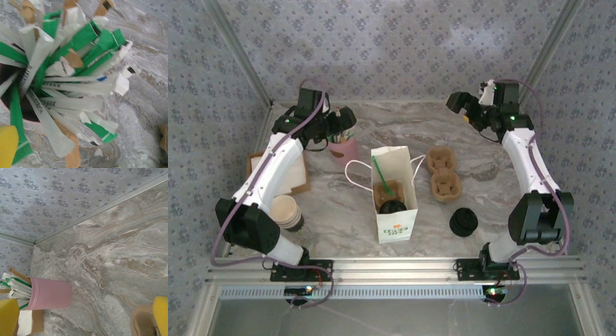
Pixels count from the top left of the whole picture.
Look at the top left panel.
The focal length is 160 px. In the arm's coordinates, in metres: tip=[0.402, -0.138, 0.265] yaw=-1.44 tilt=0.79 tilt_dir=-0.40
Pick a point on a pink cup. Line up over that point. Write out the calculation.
Pink cup: at (3, 79)
Going straight down, the gripper lands at: (67, 125)
Error right in the image ≈ -0.060 m
Error up in the image ≈ 0.048 m
Image right, in the arm's axes = (cos(yaw), sin(yaw)) = (cos(-1.44), sin(-1.44)) = (0.130, -0.991)
Image up, in the arm's axes = (-sin(yaw), cos(yaw)) = (0.991, 0.130)
Move = error right * image right + error up * image up = -0.060 * (0.130, -0.991) + 0.048 * (0.991, 0.130) = (0.040, 0.066) m
Target = tip + move = (0.402, -0.138) + (0.040, 0.066) = (0.442, -0.072) m
Distance to move = sqrt(0.040^2 + 0.066^2) = 0.077 m
Lined up before moving (within 0.02 m)? 0.077 >= 0.02, so no
